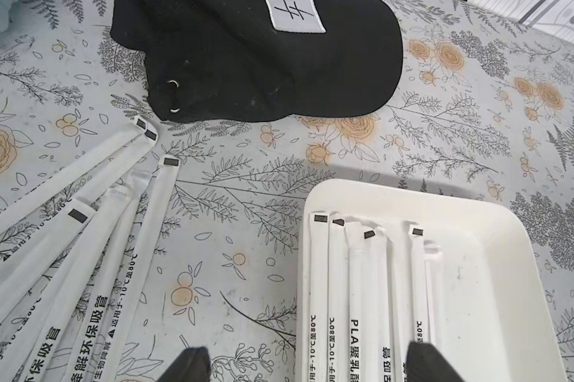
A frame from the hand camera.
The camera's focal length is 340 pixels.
**Question:** left or right to line up w/ the box near (x=480, y=316)?
**Answer:** Right

**Question:** How far in front of the end effector tip, along its axis, is the box near (x=480, y=316) in centimeters?
**Answer:** About 12.8 cm

